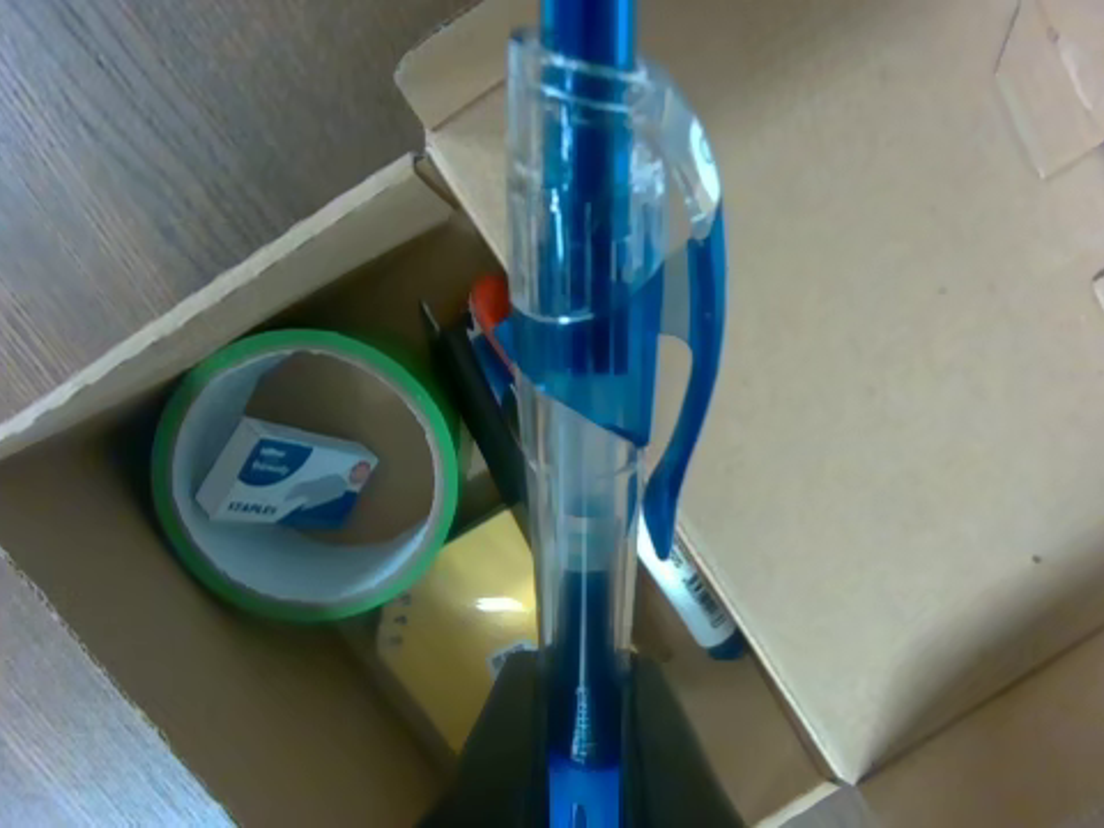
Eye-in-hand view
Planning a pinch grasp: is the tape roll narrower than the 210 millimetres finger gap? yep
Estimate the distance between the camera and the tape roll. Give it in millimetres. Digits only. 222
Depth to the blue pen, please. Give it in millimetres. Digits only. 71
